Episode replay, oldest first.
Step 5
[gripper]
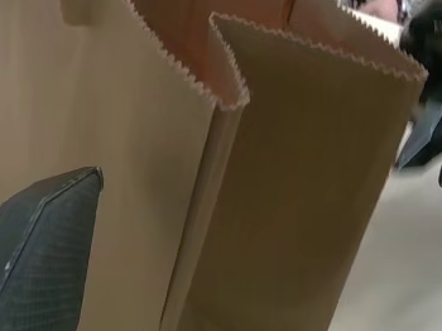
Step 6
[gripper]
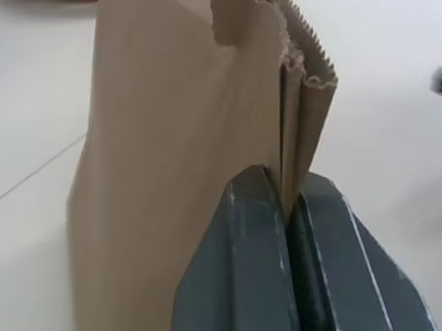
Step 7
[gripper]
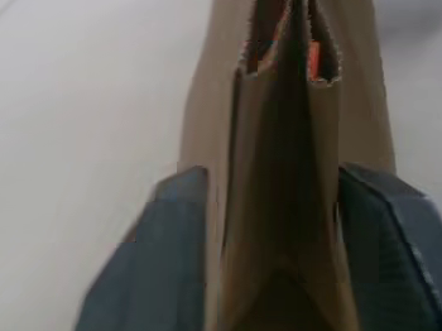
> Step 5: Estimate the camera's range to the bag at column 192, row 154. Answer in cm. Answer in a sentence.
The bag at column 192, row 154 lies at roughly 9.7 centimetres from the camera.
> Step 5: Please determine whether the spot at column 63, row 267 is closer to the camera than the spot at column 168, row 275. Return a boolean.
True
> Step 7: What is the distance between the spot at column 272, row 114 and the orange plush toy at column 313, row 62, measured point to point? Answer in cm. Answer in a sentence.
The 3D distance between the spot at column 272, row 114 and the orange plush toy at column 313, row 62 comes to 1.3 centimetres.
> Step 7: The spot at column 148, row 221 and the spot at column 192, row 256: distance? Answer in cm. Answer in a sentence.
distance from the spot at column 148, row 221 to the spot at column 192, row 256 is roughly 1.0 centimetres
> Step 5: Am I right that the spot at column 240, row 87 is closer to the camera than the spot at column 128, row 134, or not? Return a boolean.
True
